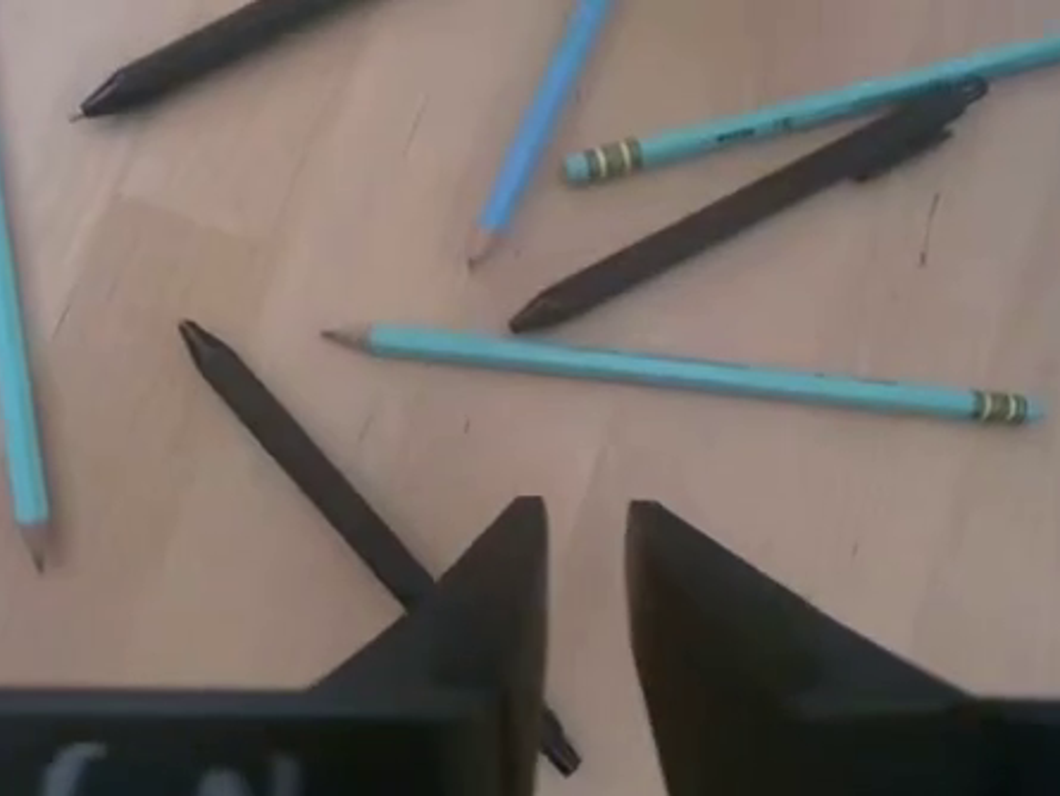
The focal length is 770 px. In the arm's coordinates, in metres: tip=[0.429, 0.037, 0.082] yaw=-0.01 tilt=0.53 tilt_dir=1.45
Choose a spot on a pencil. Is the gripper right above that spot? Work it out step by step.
Pencil: at (391, 341)
Spot straight below the gripper: (530, 552)
Error right in the picture ≈ -0.035 m
Error up in the picture ≈ 0.053 m
Picture right, in the arm's axes = (cos(yaw), sin(yaw)) = (cos(-0.01), sin(-0.01)) = (1.000, -0.010)
Picture up, in the arm's axes = (-sin(yaw), cos(yaw)) = (0.010, 1.000)
Move = error right × picture right + error up × picture up = -0.035 × (1.000, -0.010) + 0.053 × (0.010, 1.000) = (-0.034, 0.053) m
Goal = tip + move = (0.429, 0.037) + (-0.034, 0.053) = (0.395, 0.090) m
Distance to move = √((-0.034)² + 0.053²) = 0.063 m
Lined up (within 0.02 m)? 0.063 ≥ 0.02, so no
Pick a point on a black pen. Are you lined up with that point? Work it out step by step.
Black pen: at (908, 129)
Spot straight below the gripper: (530, 552)
Error right in the picture ≈ 0.104 m
Error up in the picture ≈ 0.115 m
Picture right, in the arm's axes = (cos(yaw), sin(yaw)) = (cos(-0.01), sin(-0.01)) = (1.000, -0.010)
Picture up, in the arm's axes = (-sin(yaw), cos(yaw)) = (0.010, 1.000)
Move = error right × picture right + error up × picture up = 0.104 × (1.000, -0.010) + 0.115 × (0.010, 1.000) = (0.105, 0.114) m
Goal = tip + move = (0.429, 0.037) + (0.105, 0.114) = (0.534, 0.151) m
Distance to move = √(0.105² + 0.114²) = 0.155 m
Lined up (within 0.02 m)? 0.155 ≥ 0.02, so no
